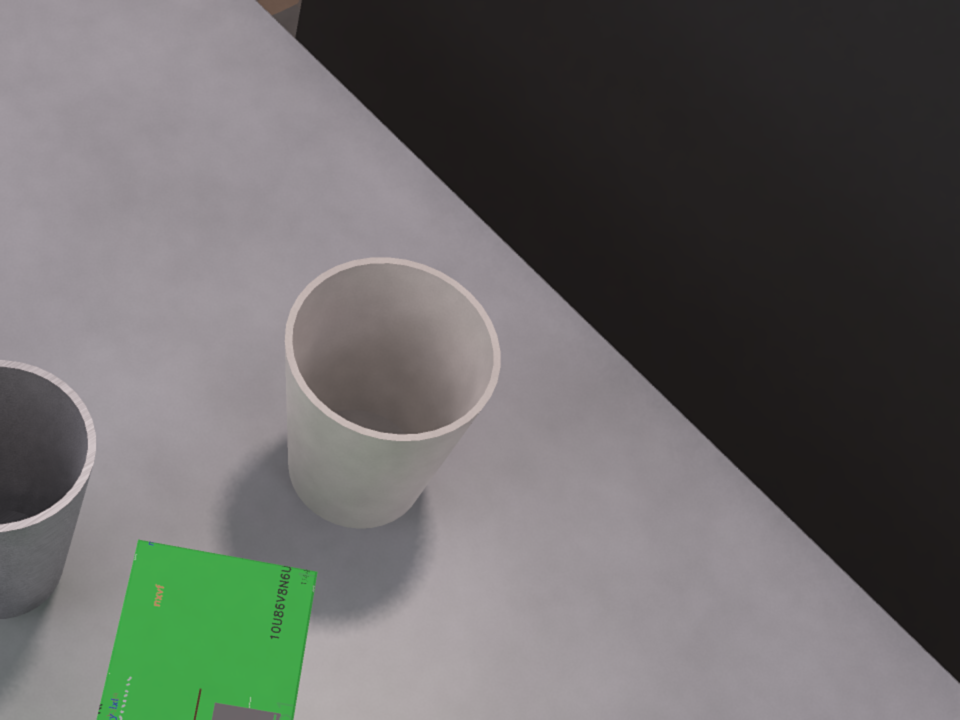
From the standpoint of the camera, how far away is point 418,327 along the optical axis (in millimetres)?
741

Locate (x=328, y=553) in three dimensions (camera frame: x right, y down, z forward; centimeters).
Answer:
(-6.7, 8.5, 75.0)

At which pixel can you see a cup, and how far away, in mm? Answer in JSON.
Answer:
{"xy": [382, 379], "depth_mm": 771}

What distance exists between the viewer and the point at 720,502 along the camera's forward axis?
0.807 m

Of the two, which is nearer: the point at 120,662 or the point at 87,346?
the point at 120,662

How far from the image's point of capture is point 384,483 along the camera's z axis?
0.711 meters

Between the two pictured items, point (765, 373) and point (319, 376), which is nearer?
point (319, 376)

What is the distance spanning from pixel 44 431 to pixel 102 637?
0.306 ft

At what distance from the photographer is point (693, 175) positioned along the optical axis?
0.952 metres

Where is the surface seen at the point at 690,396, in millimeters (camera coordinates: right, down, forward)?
(131, 23, 1059)

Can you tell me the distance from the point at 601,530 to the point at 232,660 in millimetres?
284

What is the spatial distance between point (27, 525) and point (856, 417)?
506 mm

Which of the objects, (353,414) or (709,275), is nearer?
(353,414)

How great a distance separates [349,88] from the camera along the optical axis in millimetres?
1160

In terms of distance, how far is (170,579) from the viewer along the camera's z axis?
21.47 inches

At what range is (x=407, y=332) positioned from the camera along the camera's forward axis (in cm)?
74.5

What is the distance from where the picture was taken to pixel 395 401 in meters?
0.778

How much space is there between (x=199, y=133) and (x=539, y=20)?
227 millimetres
